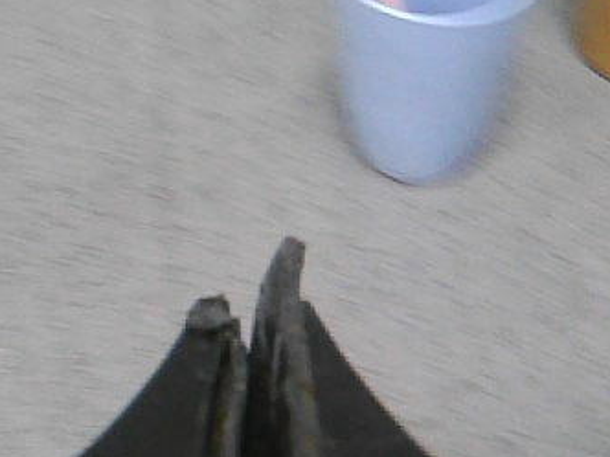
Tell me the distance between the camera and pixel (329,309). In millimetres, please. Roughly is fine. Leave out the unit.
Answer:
375
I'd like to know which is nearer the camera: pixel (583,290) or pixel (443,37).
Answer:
pixel (443,37)
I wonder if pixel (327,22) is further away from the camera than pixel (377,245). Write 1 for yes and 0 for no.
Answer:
1
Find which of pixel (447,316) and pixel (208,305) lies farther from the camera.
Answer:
pixel (447,316)
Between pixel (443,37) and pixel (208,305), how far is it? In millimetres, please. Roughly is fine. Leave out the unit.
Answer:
236
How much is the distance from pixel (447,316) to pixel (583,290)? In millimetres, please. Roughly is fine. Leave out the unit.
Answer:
58
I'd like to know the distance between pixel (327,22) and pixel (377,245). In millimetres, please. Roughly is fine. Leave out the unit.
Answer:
155
